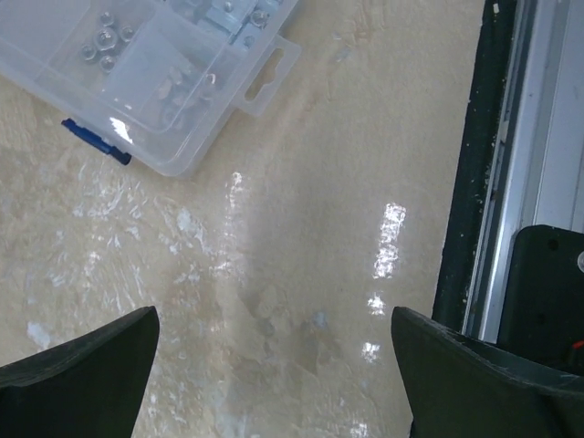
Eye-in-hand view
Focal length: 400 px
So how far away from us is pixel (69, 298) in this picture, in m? 0.208
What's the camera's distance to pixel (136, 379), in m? 0.117
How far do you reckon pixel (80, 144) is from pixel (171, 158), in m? 0.058
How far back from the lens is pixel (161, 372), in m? 0.207
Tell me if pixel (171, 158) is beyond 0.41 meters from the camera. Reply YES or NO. NO
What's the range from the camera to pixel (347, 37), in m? 0.238
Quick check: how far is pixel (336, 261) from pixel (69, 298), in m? 0.146
